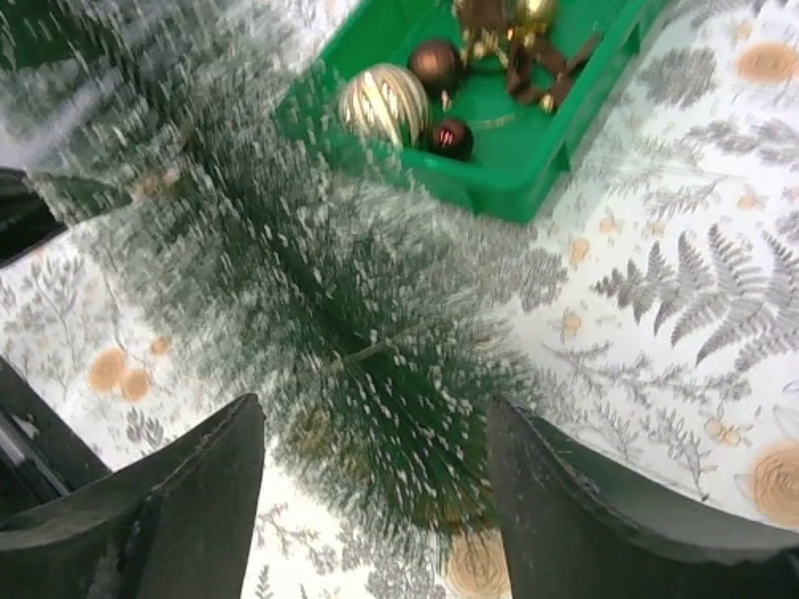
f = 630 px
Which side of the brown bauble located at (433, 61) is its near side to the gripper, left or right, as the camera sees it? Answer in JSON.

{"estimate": "left"}

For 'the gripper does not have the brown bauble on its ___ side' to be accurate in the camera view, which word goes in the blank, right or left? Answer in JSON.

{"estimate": "left"}

